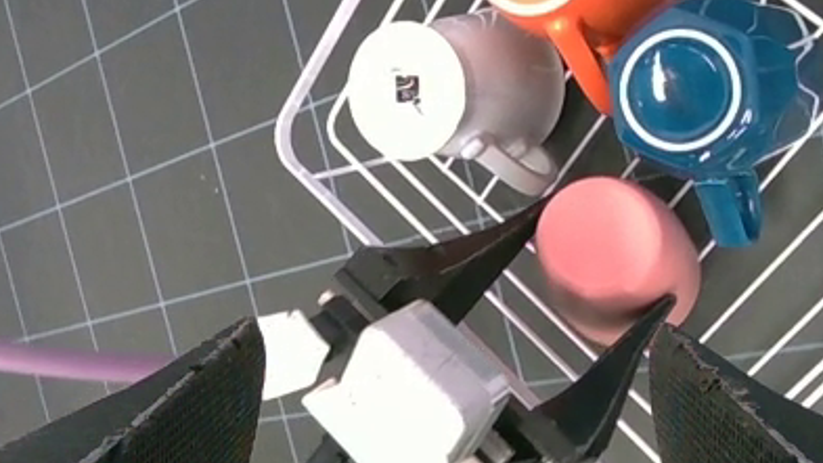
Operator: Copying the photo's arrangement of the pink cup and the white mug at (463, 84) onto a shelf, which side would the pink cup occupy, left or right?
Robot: Right
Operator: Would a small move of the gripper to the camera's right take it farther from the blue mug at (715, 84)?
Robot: No
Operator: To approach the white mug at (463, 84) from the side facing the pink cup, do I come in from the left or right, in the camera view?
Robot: Right
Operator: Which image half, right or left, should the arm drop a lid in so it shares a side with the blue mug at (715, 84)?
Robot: Right
